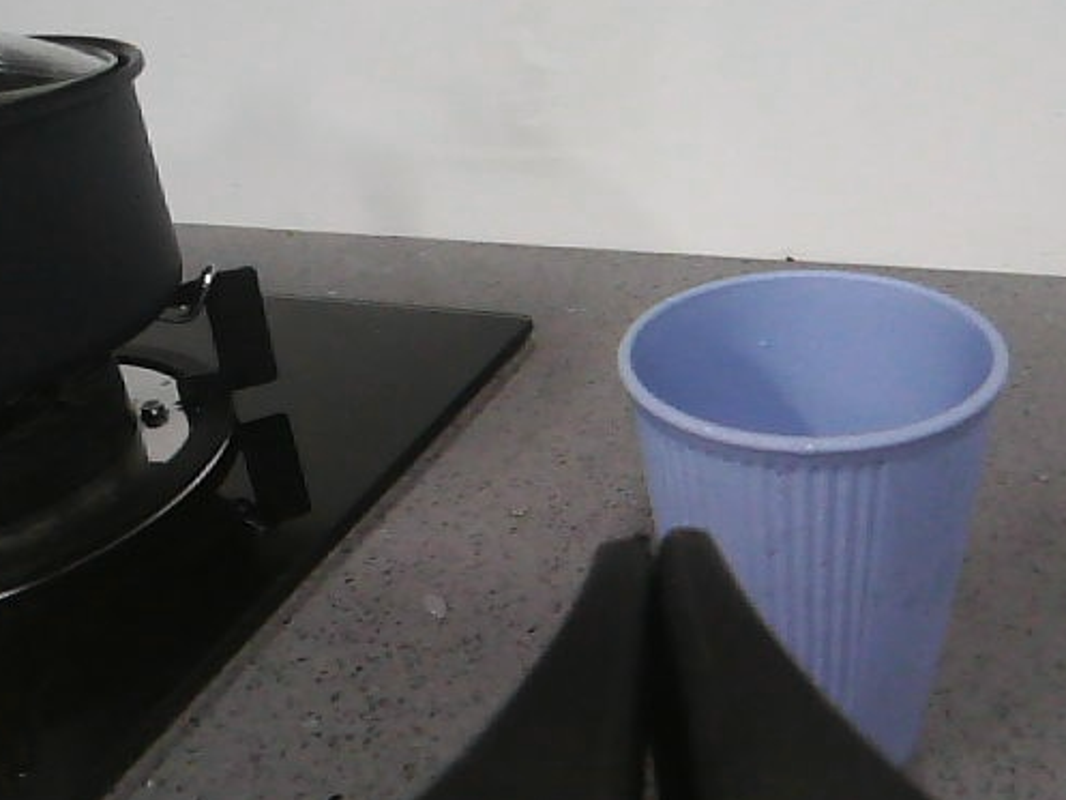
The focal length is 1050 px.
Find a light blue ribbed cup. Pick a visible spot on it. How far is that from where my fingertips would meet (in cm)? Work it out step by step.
Where the fingertips would meet: at (668, 612), depth ≈ 11.7 cm
Light blue ribbed cup: at (813, 479), depth ≈ 19.4 cm
Ahead = object depth - fingertip depth = 19.4 - 11.7 = 7.7 cm
Right of the fingertips ≈ 2.7 cm
Down from the fingertips ≈ -0.4 cm
Distance = √(ahead² + right² + down²) = √(7.7² + 2.7² + (-0.4)²) = 8.2 cm
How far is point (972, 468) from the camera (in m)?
0.211
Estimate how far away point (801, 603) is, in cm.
21.1
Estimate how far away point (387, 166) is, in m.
0.599
